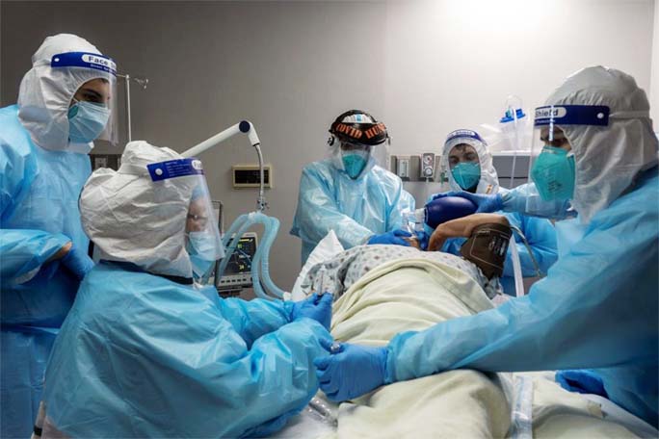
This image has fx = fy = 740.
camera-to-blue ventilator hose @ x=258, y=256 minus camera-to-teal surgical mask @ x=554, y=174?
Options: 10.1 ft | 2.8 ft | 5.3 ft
2.8 ft
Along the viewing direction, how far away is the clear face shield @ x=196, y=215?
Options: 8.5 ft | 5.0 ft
5.0 ft
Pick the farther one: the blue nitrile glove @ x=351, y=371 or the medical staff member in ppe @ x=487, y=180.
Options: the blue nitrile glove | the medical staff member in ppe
the medical staff member in ppe
